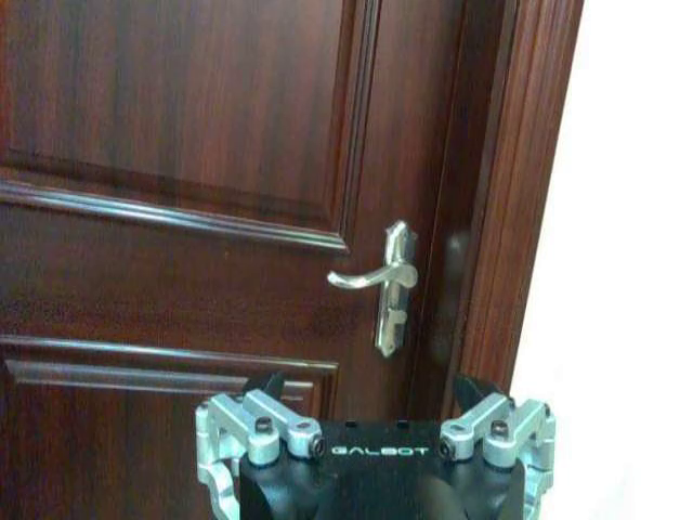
1. Please tell me the depth of the silver lever handle at x=381, y=277 as seen from the camera.
44.0 cm
2. Tell me how far into the scene the spot at pixel x=334, y=70 sits, measured from the camera.
43.6 cm
3. Give me the range from the camera to the spot at pixel x=74, y=124.
39.4 cm
4. Estimate depth: the spot at pixel x=628, y=25.
39.7 cm
